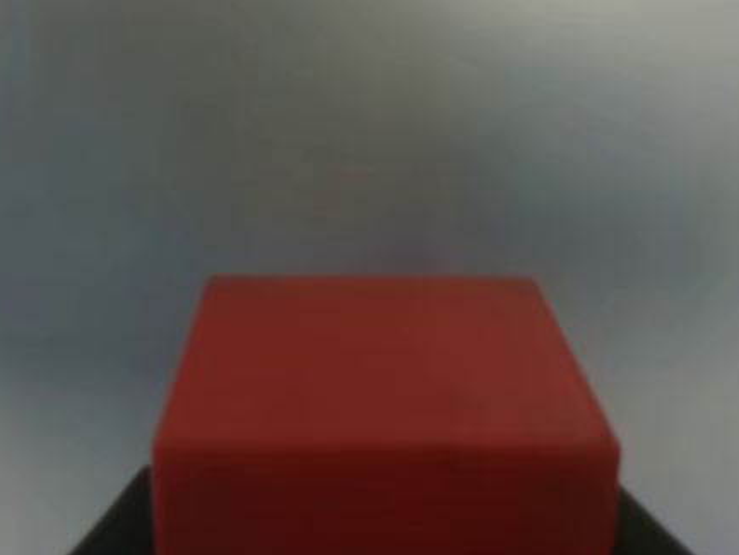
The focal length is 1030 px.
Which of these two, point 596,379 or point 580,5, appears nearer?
point 580,5

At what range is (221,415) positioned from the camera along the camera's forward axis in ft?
0.31

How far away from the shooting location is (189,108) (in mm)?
156

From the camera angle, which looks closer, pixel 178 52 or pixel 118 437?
pixel 178 52

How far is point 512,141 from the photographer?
16.0cm

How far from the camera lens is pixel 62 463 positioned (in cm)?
18.2

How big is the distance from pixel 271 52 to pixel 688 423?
0.10 m

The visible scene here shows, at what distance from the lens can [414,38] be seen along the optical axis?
15.3cm

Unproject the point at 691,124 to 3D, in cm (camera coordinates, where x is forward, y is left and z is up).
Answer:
(15.9, -4.9, 2.3)

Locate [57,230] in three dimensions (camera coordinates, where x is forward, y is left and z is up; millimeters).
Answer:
(164, 50, 7)

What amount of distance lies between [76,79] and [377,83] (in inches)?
1.77

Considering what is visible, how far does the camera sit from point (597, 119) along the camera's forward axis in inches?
6.24

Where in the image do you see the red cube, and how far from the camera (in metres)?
(382, 459), 0.092 metres

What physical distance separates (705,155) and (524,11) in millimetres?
37

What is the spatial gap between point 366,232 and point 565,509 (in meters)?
0.08

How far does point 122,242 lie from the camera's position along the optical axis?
16.5 cm

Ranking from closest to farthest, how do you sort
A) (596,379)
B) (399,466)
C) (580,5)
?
1. (399,466)
2. (580,5)
3. (596,379)

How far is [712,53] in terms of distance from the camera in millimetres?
155
